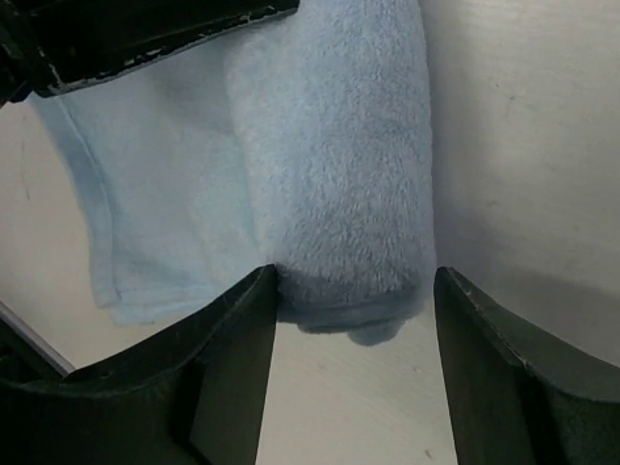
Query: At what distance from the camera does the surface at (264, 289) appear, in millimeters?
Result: 130 millimeters
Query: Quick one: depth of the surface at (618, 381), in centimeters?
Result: 7.3 centimeters
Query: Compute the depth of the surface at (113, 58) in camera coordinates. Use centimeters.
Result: 16.2 centimeters
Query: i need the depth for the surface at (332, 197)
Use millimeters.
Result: 146 millimeters
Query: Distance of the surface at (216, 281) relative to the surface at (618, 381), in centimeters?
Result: 19.2 centimeters
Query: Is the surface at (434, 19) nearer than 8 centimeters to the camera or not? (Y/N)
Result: N
